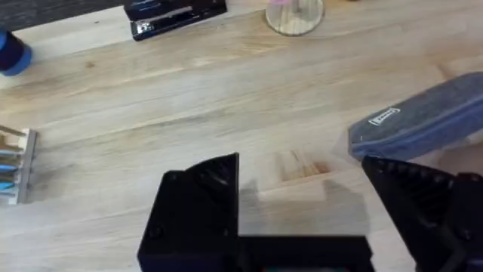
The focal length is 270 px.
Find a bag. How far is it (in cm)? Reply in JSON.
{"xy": [423, 120], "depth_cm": 32.7}
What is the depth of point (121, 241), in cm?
41.9
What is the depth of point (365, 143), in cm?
35.5
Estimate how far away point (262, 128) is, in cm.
44.4
